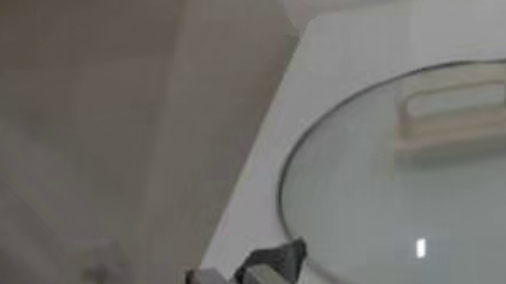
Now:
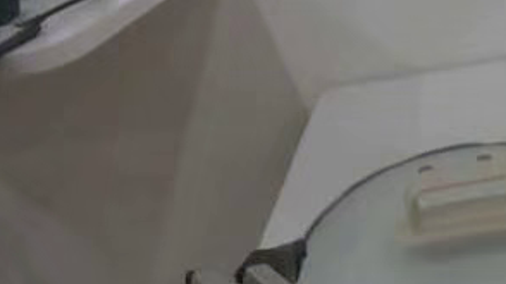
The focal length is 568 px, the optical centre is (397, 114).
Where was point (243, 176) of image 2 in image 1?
[232, 104]
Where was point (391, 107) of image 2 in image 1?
[382, 29]
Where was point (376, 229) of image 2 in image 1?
[365, 141]
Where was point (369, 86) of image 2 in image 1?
[359, 10]
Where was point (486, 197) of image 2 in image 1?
[476, 101]
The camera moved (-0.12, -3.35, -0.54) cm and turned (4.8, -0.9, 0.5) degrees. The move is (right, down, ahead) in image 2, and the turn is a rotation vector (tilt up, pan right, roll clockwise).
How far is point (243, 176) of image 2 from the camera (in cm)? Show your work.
Same point in image 1: (232, 104)
Lens distortion: small
With the camera's turn undone = (232, 104) rotated by (-4.8, 0.9, -0.5) degrees = (241, 153)
Parallax in y = 153 − 176 = -23 px
Pixels from centre = 153 − 114 = 39 px
Depth = (focal length × move down − pixels from centre × move ahead) / parallax = (568 × (-3.35) − 39 × (-0.54)) / (-23) = (-1902.8 − (-21.06)) / (-23) = -1881.74 / (-23) = 81.8 cm
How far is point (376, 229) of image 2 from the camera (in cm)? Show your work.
Same point in image 1: (365, 141)
Lens distortion: small
With the camera's turn undone = (365, 141) rotated by (-4.8, 0.9, -0.5) degrees = (374, 189)
Parallax in y = 189 − 229 = -40 px
Pixels from centre = 189 − 114 = 75 px
Depth = (focal length × move down − pixels from centre × move ahead) / parallax = (568 × (-3.35) − 75 × (-0.54)) / (-40) = (-1902.8 − (-40.5)) / (-40) = -1862.3 / (-40) = 46.6 cm
